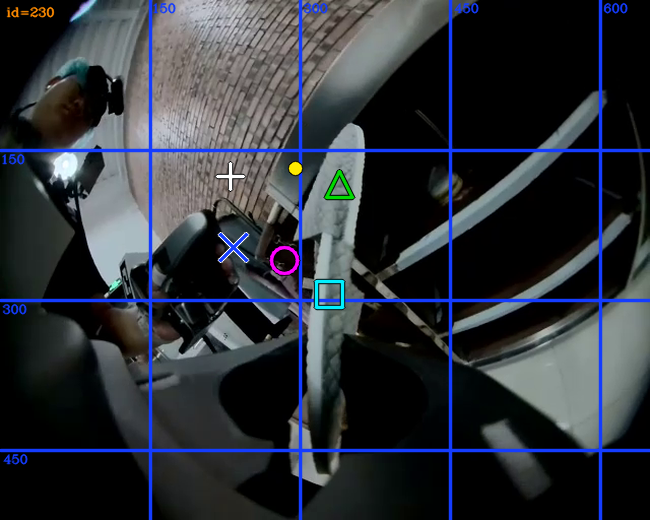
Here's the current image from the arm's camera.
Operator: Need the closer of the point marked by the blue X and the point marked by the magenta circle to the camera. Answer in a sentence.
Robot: Comparing the point marked by the blue X with the point marked by the magenta circle, the nearer to the camera is the point marked by the magenta circle.
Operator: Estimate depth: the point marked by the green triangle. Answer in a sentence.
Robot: The point marked by the green triangle sits 10.5 cm from the camera.
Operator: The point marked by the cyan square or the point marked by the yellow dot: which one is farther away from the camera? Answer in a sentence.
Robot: In terms of distance to the camera, between the point marked by the cyan square and the point marked by the yellow dot the larger belongs to the point marked by the yellow dot.
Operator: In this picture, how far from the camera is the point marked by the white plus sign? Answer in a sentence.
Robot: The distance from the camera to the point marked by the white plus sign is 85.2 cm.
